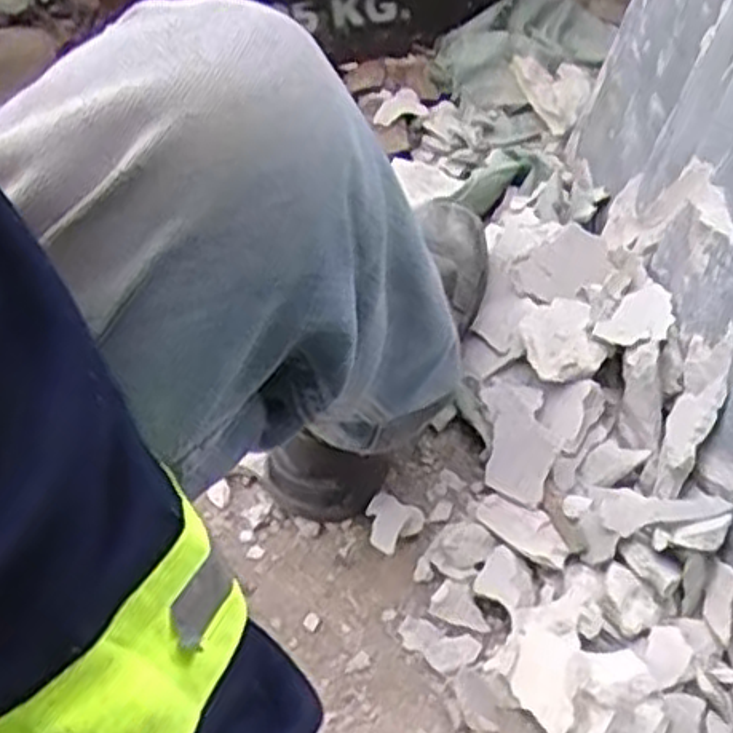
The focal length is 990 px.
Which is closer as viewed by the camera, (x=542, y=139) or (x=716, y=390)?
(x=716, y=390)

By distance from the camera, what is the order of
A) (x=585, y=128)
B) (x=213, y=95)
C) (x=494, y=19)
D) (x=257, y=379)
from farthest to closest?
(x=494, y=19) > (x=585, y=128) > (x=257, y=379) > (x=213, y=95)

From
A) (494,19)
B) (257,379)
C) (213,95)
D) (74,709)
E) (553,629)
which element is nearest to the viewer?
(74,709)

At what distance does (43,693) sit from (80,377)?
0.245 feet

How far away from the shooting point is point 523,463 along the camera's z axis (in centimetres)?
70.4

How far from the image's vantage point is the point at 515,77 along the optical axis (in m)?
1.155

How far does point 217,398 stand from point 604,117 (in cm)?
76.7

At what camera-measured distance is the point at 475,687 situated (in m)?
0.600

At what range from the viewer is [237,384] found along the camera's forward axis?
1.069ft

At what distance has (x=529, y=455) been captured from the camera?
705 mm

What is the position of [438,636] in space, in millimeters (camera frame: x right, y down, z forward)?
(46, 169, 631)

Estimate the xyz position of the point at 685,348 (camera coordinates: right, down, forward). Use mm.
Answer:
(234, -13, 712)

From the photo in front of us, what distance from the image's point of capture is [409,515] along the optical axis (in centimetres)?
69.8

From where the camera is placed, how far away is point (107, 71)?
282 mm

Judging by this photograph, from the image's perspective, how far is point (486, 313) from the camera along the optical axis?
819 millimetres

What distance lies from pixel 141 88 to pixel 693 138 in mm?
612

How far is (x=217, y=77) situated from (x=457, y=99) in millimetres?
924

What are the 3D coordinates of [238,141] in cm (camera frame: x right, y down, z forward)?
(-3.6, -6.4, 27.8)

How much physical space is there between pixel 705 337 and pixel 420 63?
2.137 feet

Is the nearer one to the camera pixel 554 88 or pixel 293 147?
pixel 293 147

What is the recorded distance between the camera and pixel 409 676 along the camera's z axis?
614 mm

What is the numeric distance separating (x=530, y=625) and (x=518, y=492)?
109 mm
